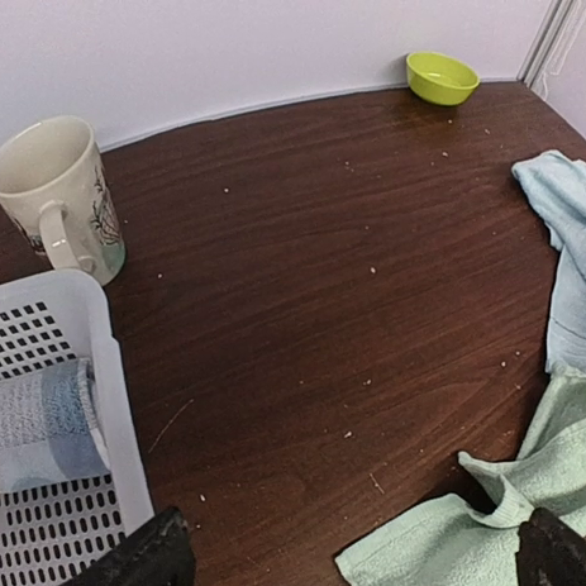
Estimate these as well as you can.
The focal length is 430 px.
Exercise: find the lateral displacement from the fingertips to the bluish towel at pixel (18, 433). Report lengths in centimetres. No need to be exact. Answer in JSON. Count left as positive.
=> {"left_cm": 23}
Should the arm shift up or down, in the image from its camera, to be aimed at the cream mug? Answer in JSON.
=> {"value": "up"}
Fingertips to the mint towel at pixel (446, 553), what's the distance (centimetres)? No need to be exact. Answer in JSON.
=> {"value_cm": 22}
Tell me how far the end effector's fingertips are from the basket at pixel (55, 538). Report lengths in centimetres. No need to be exact. Answer in JSON.
=> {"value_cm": 28}
